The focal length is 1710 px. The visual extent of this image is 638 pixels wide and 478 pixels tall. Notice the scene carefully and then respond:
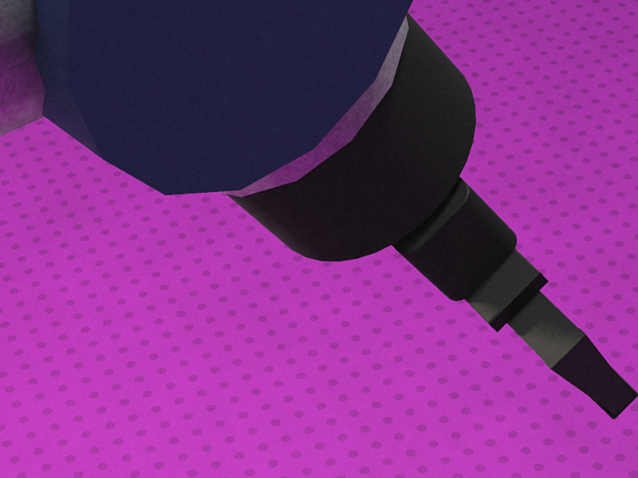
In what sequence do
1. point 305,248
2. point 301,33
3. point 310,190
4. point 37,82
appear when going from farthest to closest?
1. point 305,248
2. point 310,190
3. point 301,33
4. point 37,82

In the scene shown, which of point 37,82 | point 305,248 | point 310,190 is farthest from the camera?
point 305,248

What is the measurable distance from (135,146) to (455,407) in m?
0.699

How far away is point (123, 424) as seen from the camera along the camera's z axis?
1.045 meters

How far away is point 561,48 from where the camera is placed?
4.401 feet

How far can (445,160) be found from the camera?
0.447 metres

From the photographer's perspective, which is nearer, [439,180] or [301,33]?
[301,33]

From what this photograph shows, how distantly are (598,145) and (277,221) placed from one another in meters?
0.821

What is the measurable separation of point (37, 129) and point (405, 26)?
90.2 cm

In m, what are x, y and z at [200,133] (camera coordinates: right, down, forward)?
(-0.026, -0.023, 0.373)

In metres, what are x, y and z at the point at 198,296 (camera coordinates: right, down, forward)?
(-0.080, 0.038, 1.134)

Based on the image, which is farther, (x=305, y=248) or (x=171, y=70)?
(x=305, y=248)

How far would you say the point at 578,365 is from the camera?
0.466 metres

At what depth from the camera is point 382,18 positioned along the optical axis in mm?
396

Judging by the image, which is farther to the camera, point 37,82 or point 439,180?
point 439,180

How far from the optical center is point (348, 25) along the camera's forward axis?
38.9 centimetres

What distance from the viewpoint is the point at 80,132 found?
35.7 centimetres

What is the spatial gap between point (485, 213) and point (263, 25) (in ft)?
0.365

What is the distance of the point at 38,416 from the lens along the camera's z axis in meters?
1.055

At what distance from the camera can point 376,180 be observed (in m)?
0.436

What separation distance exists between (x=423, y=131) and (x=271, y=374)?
64.6cm

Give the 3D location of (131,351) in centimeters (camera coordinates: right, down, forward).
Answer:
(-12.0, 7.2, 109.6)

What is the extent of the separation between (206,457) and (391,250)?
220 mm
